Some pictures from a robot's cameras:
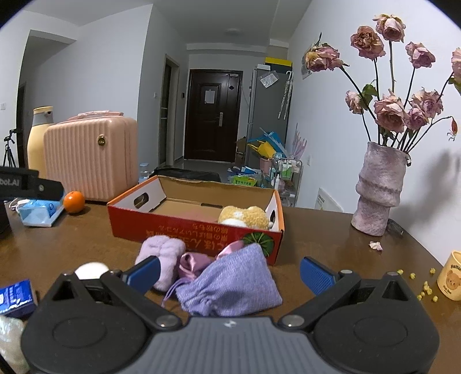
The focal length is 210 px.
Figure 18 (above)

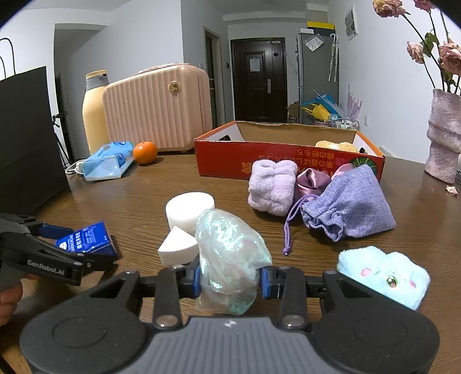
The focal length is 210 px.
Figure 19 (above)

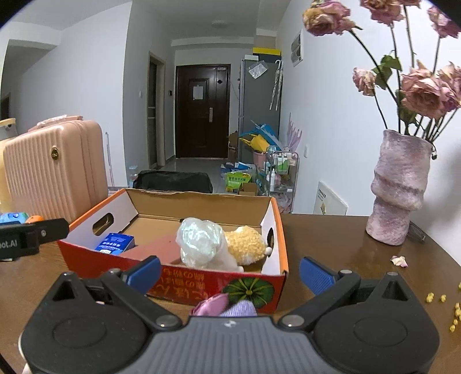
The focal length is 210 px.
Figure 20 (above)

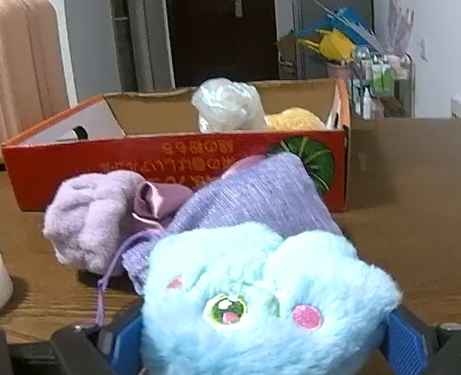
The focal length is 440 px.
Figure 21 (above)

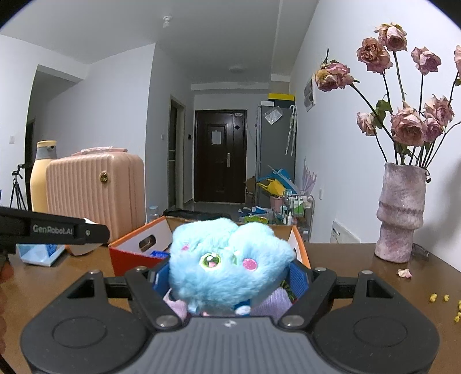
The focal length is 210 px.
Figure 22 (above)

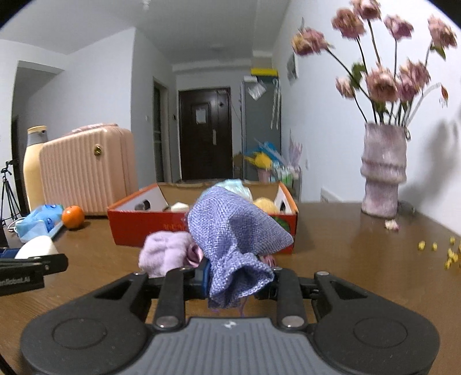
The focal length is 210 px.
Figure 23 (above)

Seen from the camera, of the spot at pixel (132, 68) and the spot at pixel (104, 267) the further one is the spot at pixel (132, 68).
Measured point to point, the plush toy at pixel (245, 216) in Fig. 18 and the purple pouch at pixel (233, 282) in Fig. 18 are 18.4cm apart.
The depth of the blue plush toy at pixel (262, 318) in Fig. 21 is 11.0cm.
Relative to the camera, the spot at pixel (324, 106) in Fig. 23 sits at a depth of 126.5cm.
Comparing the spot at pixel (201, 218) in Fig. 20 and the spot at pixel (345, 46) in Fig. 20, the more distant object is the spot at pixel (345, 46) in Fig. 20.
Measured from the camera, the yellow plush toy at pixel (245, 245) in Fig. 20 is 29.6cm away.
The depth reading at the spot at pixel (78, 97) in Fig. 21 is 281.2cm.
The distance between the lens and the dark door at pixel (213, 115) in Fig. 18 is 438.4cm.
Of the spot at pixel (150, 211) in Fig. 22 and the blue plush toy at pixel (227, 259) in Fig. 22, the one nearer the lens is the blue plush toy at pixel (227, 259) in Fig. 22.
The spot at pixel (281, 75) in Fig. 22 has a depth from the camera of 314.4cm.
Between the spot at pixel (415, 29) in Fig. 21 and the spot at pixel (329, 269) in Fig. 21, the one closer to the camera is the spot at pixel (329, 269) in Fig. 21.
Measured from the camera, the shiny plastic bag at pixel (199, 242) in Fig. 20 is 22.3cm away.
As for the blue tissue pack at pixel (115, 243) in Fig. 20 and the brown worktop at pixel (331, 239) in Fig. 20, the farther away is the brown worktop.
